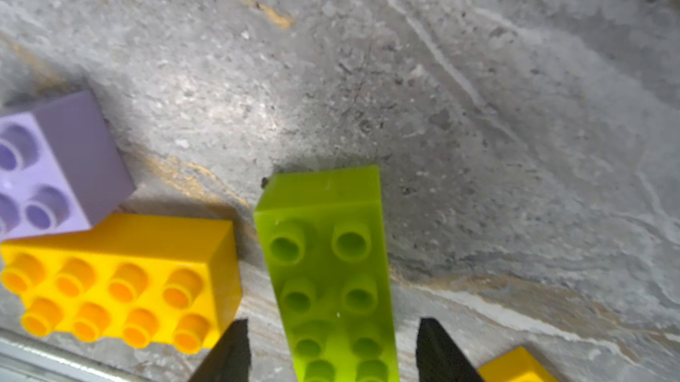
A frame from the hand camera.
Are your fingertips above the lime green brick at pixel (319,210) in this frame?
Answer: no
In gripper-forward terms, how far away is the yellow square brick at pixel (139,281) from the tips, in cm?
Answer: 0.6 centimetres
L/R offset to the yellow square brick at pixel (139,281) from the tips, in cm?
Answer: left by 5.6 centimetres
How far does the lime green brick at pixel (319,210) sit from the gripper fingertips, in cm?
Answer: 4.0 centimetres
